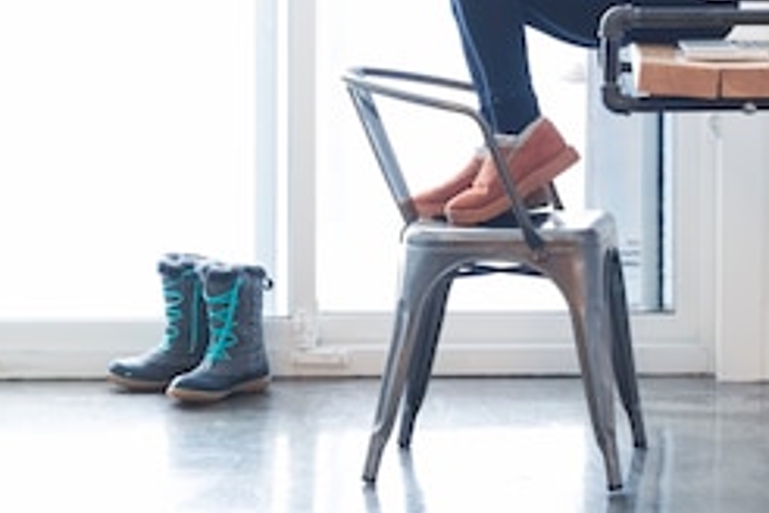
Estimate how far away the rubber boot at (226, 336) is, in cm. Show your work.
Opposite edges: (216, 263), (216, 402)
Real span ≈ 27.5 cm
Span in the image = 402 − 263 = 139 px
Focal length ≈ 2100 px
Depth = focal length × real span ÷ span in the image = 2100 × 27.5 ÷ 139 = 415.5 cm
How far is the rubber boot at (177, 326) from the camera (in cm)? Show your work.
Opposite edges: (203, 256), (140, 393)
Real span ≈ 30.3 cm
Span in the image = √((203 − 140)² + (393 − 256)²) = 151 px
Depth = focal length × real span ÷ span in the image = 2100 × 30.3 ÷ 151 = 421.4 cm
